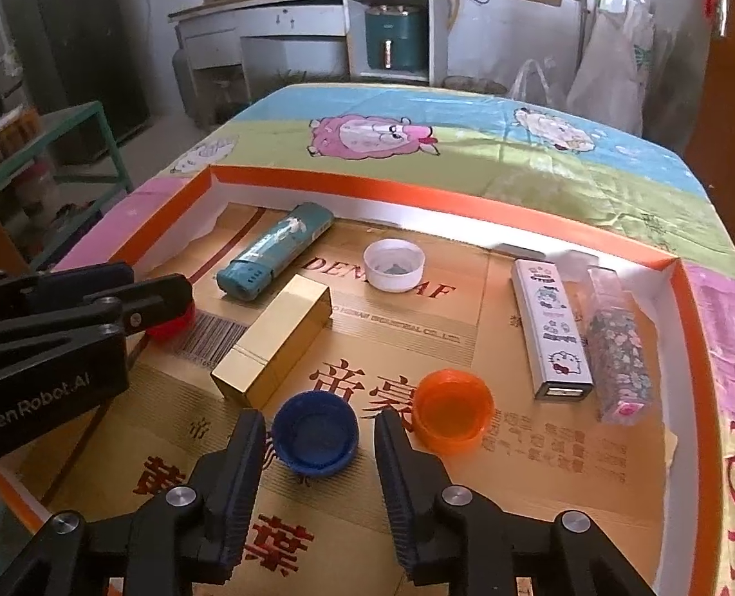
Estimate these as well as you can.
> Quick one: depth of the point at column 357, row 390?
I'd say 15.6 centimetres.
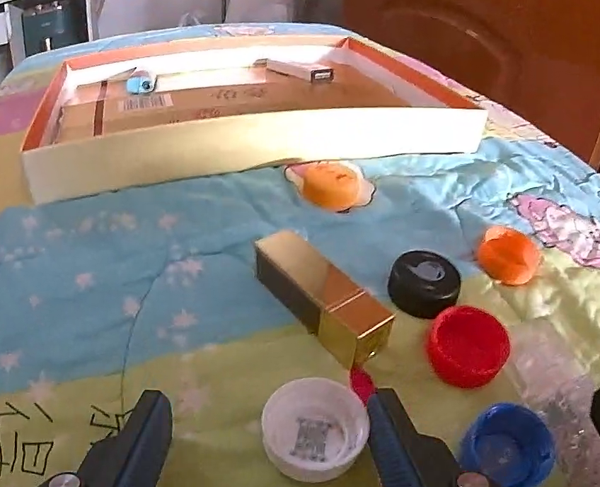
> Quick one: depth of the point at column 345, row 353?
I'd say 14.2 centimetres.
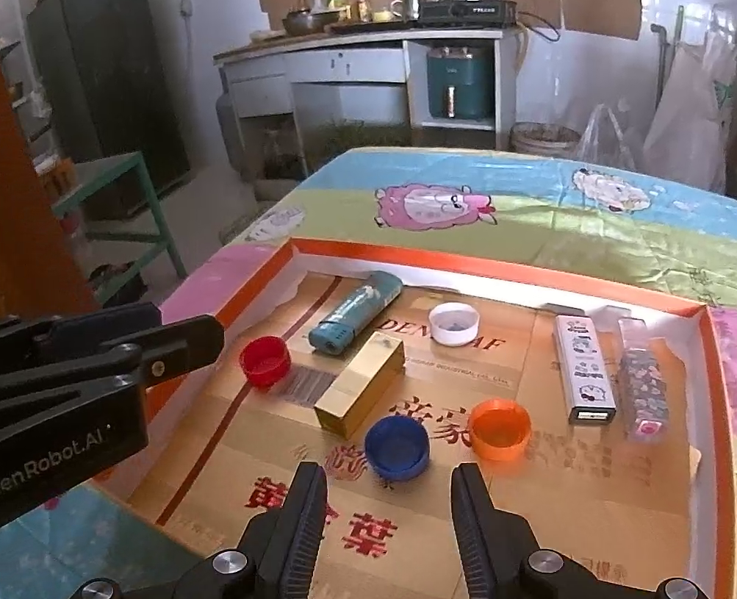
> Quick one: depth of the point at column 192, row 552?
I'd say 18.1 centimetres.
